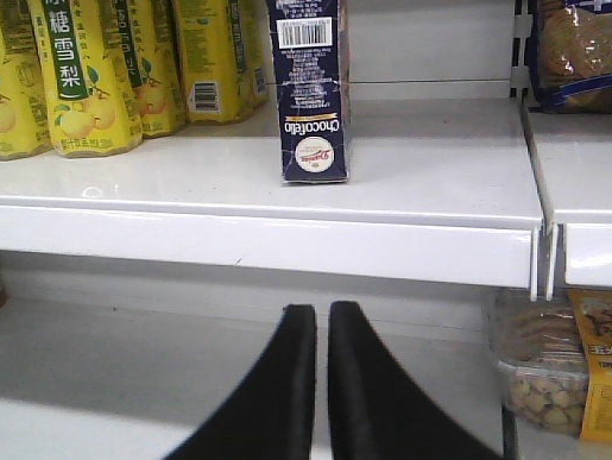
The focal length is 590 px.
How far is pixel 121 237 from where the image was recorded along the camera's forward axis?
1.170 ft

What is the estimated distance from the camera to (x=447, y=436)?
0.073m

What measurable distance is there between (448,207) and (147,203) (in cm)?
17.8

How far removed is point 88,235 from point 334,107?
0.556 feet

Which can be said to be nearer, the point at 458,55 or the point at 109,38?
the point at 109,38

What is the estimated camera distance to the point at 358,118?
0.547 meters

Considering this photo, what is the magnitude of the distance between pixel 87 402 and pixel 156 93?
14.72 inches

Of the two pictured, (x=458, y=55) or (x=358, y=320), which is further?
(x=458, y=55)

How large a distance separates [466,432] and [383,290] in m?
0.647

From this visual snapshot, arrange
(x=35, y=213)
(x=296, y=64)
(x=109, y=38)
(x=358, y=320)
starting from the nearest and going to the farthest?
(x=358, y=320) → (x=296, y=64) → (x=35, y=213) → (x=109, y=38)

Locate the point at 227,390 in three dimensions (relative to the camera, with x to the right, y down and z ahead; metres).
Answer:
(-0.088, 0.181, 0.677)

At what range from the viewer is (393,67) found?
61.5cm

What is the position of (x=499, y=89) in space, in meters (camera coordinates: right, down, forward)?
(0.199, -0.145, 0.595)

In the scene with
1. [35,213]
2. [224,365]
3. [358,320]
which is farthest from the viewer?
[224,365]

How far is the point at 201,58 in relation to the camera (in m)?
0.539

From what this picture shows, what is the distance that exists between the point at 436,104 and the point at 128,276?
1.638 ft

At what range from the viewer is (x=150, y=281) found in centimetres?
83.2

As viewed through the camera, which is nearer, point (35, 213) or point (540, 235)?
point (540, 235)

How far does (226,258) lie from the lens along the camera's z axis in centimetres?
33.7

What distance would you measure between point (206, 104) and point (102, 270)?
1.297 ft

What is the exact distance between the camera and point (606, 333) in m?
0.547

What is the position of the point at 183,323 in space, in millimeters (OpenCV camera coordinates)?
(-168, 128, 817)

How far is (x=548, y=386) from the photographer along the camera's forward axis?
54.0 centimetres
